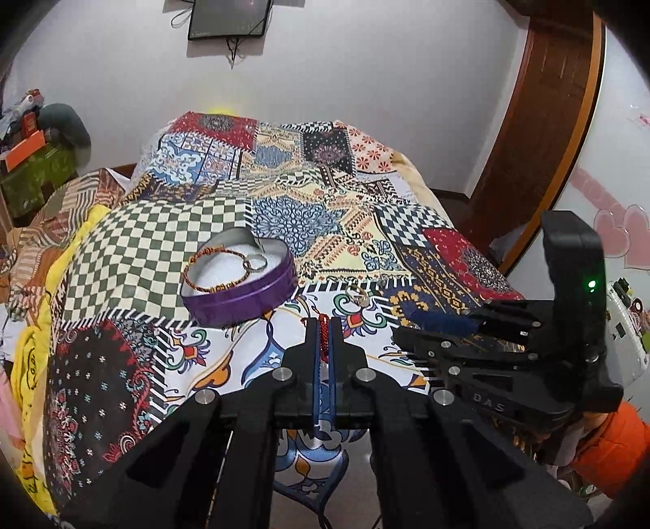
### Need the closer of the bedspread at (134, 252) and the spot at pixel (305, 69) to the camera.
The bedspread at (134, 252) is in front.

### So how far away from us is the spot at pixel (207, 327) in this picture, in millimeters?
Looks like 195 millimeters.

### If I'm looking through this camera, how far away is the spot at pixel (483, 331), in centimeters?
Approximately 16.5 centimeters.

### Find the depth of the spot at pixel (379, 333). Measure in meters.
Somewhere near 0.191 meters.

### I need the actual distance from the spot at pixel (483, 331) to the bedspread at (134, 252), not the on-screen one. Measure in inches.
Estimated: 13.8 inches.

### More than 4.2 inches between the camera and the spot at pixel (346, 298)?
Yep

